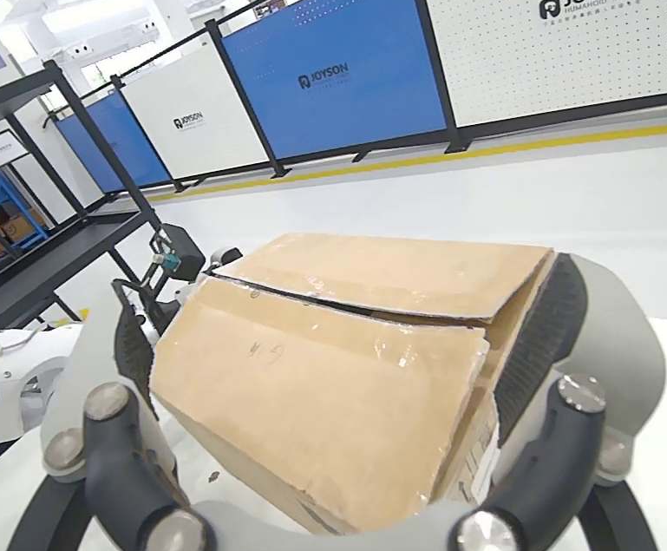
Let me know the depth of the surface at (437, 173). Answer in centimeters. 225.1 cm.
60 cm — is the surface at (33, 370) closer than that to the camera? Yes.
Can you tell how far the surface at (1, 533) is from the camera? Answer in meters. 0.541 m.
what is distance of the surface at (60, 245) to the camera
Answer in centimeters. 102.2 cm.
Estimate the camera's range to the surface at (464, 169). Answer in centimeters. 216.6 cm.
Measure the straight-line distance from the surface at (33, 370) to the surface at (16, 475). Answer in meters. 0.320 m.
